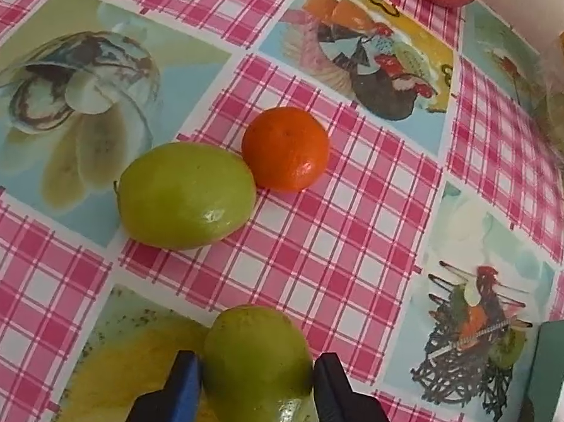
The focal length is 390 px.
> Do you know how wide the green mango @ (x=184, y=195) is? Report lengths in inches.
1.9 inches
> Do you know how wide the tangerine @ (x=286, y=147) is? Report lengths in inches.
1.4 inches
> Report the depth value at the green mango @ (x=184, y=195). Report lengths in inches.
4.8 inches
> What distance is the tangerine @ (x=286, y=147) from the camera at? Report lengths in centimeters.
14.2 centimeters
